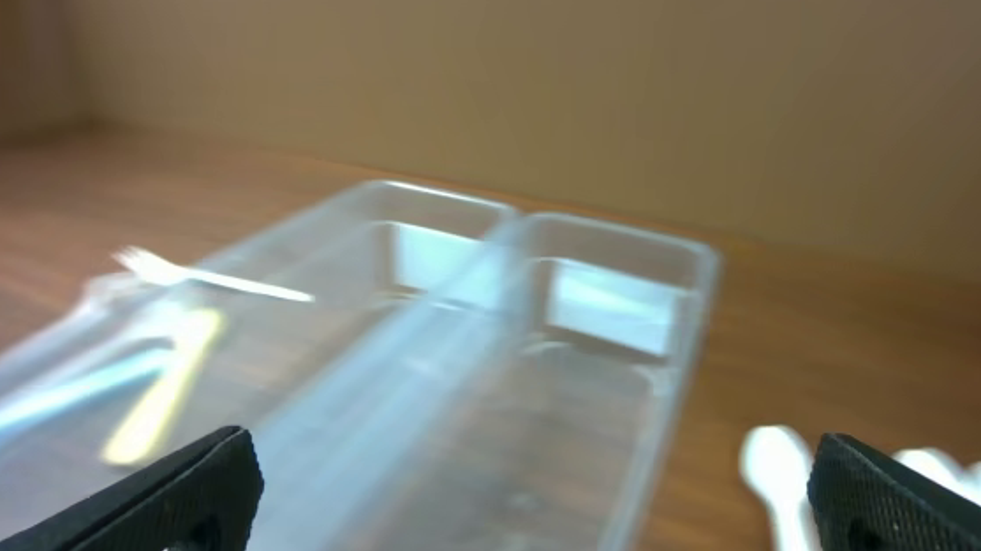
L/R of the yellow utensil located at 136,442 w.r.t. gripper	left
L/R of the white spoon located at 774,453 w.r.t. gripper	right
fingertips to the white spoon located at 774,453 along approach axis	0.186 meters
